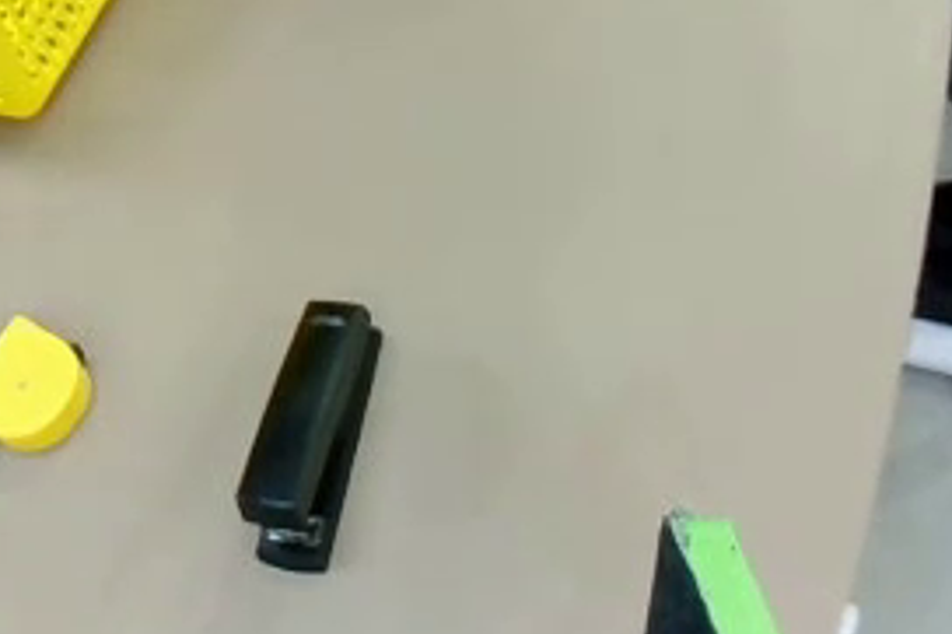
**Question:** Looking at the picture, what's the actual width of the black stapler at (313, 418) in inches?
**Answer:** 1.5 in

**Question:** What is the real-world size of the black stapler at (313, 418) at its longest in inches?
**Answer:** 4.8 in

